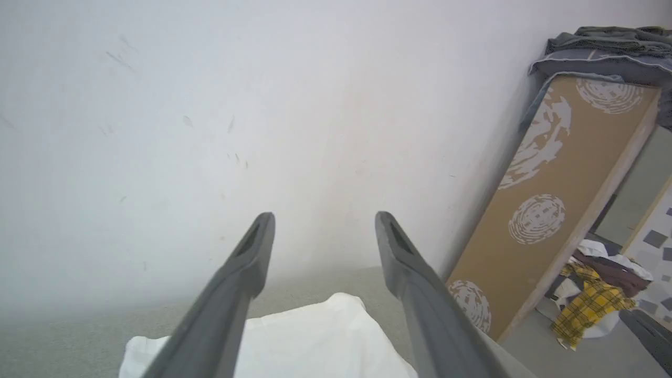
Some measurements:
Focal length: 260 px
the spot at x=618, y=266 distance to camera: 1042 millimeters
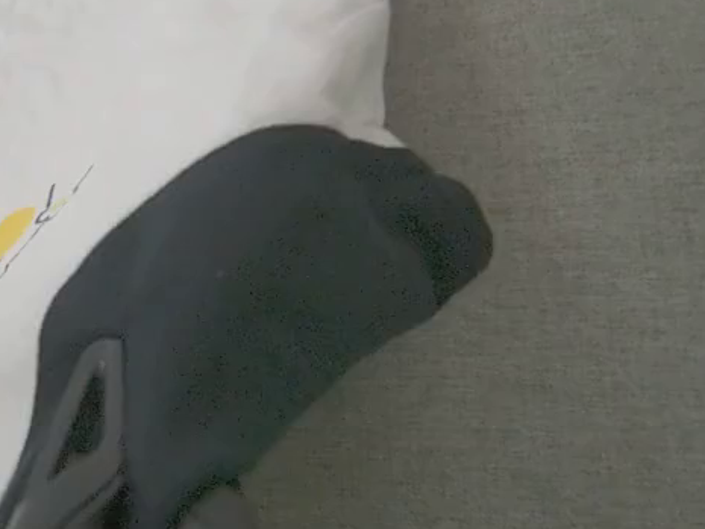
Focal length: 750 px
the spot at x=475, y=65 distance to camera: 267 millimeters
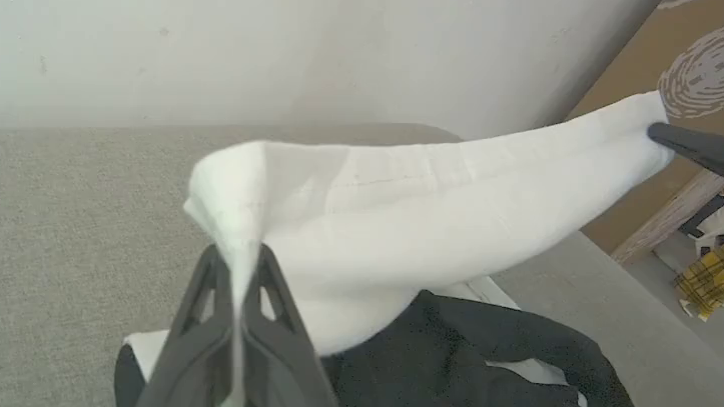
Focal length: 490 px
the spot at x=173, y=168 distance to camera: 386 millimeters
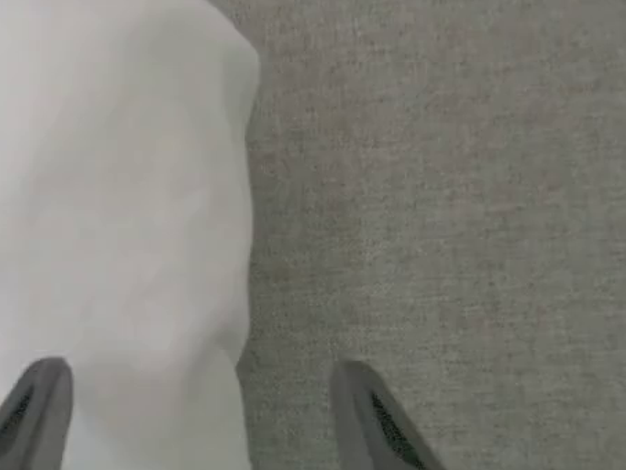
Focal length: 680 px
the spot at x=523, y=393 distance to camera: 148 millimeters
